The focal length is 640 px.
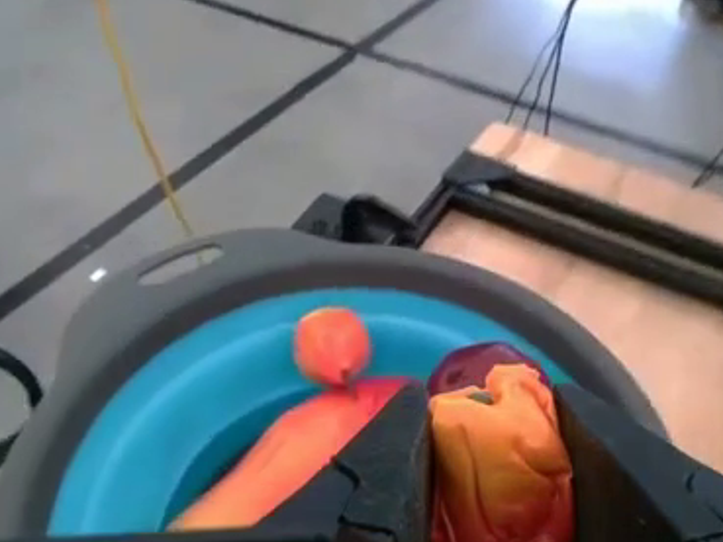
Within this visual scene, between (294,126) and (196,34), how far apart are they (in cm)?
81.5

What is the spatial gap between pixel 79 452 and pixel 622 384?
0.18 m

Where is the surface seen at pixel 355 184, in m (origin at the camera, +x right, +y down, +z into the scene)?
(-0.012, -0.269, 2.020)

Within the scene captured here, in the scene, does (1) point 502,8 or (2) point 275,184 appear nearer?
(2) point 275,184

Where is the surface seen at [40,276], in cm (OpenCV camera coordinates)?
(-82.8, 1.8, 175.2)

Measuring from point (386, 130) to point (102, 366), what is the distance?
210.1 centimetres

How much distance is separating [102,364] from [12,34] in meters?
2.97

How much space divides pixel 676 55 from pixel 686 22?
39.6 centimetres

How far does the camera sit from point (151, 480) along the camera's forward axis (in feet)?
0.75

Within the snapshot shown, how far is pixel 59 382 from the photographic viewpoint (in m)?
0.21

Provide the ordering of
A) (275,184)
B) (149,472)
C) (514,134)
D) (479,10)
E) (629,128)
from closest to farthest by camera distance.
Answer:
(149,472) → (514,134) → (275,184) → (629,128) → (479,10)

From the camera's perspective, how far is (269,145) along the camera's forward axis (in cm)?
216.6

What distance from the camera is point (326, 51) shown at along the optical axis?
2.63 m

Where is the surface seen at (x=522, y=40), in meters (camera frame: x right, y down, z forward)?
(0.702, -1.005, 2.730)

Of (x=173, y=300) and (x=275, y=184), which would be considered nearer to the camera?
(x=173, y=300)

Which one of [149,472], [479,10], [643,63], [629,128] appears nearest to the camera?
[149,472]

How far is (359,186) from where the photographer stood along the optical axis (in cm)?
201.2

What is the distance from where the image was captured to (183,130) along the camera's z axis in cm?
222.4

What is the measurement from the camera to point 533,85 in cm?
246.6

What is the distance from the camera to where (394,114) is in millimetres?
2317

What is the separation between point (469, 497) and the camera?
0.281 feet

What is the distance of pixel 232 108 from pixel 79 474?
224.0cm

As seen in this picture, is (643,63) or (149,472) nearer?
(149,472)
